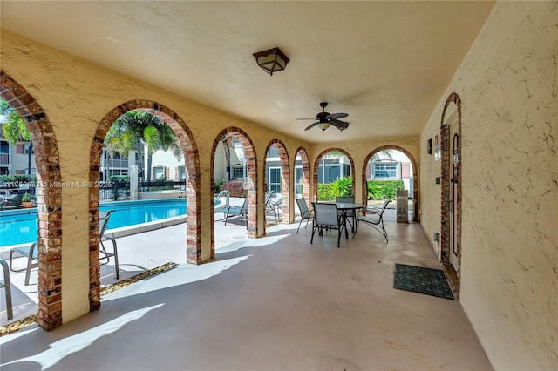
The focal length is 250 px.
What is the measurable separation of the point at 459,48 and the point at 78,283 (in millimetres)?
4493

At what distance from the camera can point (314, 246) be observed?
4.97m

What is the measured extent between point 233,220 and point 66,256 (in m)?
5.41

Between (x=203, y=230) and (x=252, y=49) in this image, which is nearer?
(x=252, y=49)

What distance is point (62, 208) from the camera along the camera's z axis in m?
2.42

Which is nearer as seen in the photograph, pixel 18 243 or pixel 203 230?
pixel 203 230

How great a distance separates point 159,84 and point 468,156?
12.1 feet

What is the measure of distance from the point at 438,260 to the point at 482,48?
323 centimetres

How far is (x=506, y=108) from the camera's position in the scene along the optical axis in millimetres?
1660

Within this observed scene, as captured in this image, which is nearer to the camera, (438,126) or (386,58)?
(386,58)

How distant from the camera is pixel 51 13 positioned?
6.13 ft

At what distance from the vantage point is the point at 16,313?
2551mm

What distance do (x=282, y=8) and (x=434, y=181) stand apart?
4301 millimetres

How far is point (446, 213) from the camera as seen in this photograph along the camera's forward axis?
385 centimetres

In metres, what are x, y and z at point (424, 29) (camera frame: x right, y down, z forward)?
(1.24, -1.34, 2.13)

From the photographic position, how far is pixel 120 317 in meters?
2.53

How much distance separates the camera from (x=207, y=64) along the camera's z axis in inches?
108

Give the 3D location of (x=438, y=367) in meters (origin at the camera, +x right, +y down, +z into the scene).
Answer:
(1.17, 1.33, 1.81)

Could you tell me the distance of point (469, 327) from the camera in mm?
2264

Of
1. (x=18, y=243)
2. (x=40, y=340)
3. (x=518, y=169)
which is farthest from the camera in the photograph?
(x=18, y=243)

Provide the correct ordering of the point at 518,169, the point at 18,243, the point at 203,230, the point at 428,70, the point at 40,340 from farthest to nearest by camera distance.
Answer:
the point at 18,243 → the point at 203,230 → the point at 428,70 → the point at 40,340 → the point at 518,169

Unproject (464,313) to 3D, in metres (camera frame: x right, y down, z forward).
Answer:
(1.87, 1.29, 2.50)

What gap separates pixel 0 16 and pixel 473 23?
3727mm
